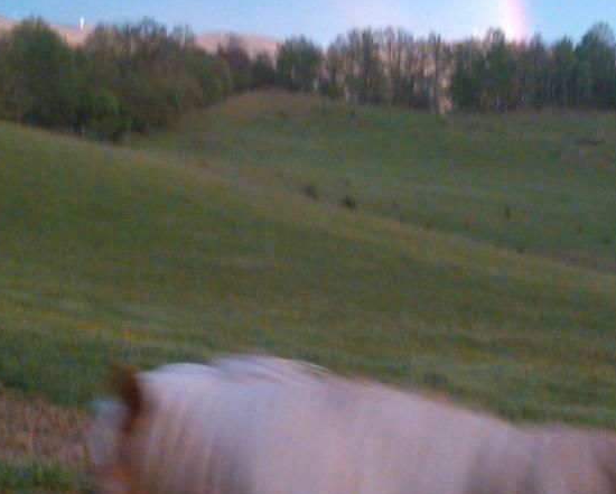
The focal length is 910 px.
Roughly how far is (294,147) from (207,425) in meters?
70.0

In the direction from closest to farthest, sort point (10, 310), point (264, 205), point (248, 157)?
point (10, 310), point (264, 205), point (248, 157)

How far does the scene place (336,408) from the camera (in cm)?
234

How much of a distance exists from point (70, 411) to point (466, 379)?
17.1ft

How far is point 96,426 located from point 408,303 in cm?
1590

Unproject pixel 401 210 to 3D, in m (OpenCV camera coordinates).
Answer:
(4.03, -1.61, 38.93)

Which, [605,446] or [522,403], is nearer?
[605,446]

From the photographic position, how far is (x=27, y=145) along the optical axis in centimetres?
3357

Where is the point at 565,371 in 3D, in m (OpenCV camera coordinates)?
(3.61, 1.73, 12.76)

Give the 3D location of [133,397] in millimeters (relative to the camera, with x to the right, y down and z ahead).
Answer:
(-467, 401, 2476)

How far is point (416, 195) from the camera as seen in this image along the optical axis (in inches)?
1747

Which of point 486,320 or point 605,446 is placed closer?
point 605,446

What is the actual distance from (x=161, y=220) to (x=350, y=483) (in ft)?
74.7

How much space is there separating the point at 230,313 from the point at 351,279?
16.3 ft

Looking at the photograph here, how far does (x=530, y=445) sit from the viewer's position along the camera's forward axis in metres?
2.28

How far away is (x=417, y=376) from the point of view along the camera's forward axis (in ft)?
35.9

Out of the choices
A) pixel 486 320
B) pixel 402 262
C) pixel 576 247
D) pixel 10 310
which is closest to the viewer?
pixel 10 310

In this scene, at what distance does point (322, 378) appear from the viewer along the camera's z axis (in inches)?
100

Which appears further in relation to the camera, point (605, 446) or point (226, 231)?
point (226, 231)

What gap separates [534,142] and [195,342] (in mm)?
63524

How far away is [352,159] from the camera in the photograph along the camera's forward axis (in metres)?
67.4

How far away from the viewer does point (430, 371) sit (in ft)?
37.6

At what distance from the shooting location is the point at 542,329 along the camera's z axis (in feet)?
53.8
